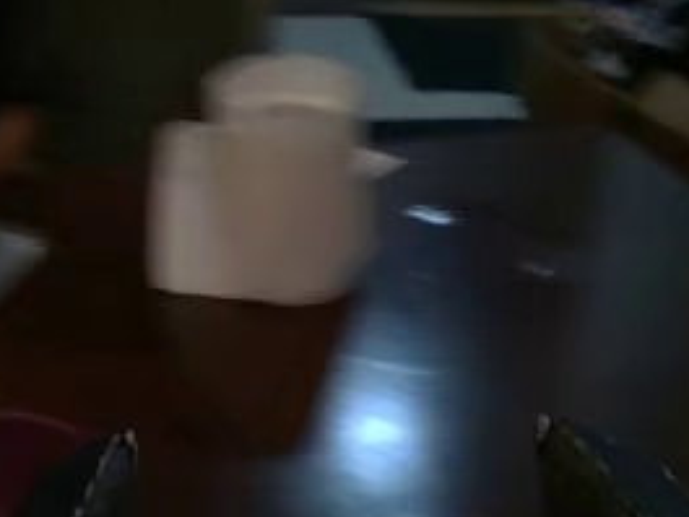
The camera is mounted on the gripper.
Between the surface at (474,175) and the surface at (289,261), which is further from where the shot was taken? The surface at (474,175).
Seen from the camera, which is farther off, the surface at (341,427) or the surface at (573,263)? The surface at (573,263).
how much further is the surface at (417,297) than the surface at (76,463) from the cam 514 millimetres.
